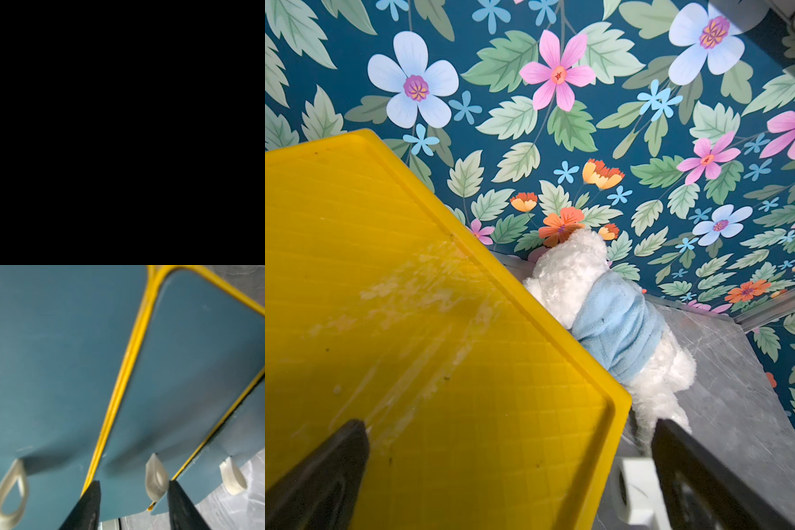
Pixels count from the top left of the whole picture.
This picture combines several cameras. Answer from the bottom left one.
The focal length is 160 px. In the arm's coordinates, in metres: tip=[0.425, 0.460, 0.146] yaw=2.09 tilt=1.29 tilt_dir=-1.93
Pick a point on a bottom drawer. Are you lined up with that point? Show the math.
Bottom drawer: pixel (233, 476)
Going straight down, the gripper lands at: (258, 481)
Offset right in the image ≈ 0.013 m, ignoring height (the point only appears left of the landing spot because of the viewpoint)
Offset up in the image ≈ 0.006 m
Image right, in the arm's axes = (cos(yaw), sin(yaw)) = (cos(2.09), sin(2.09)) = (-0.496, 0.868)
Image up, in the arm's axes = (-sin(yaw), cos(yaw)) = (-0.868, -0.496)
Move = offset right · image right + offset up · image up = 0.013 · (-0.496, 0.868) + 0.006 · (-0.868, -0.496) = (-0.012, 0.008) m
New position = tip + move = (0.425, 0.460) + (-0.012, 0.008) = (0.413, 0.468) m
Length of the move = √((-0.012)² + 0.008²) = 0.014 m
Lined up (within 0.02 m)? 0.014 < 0.02, so yes
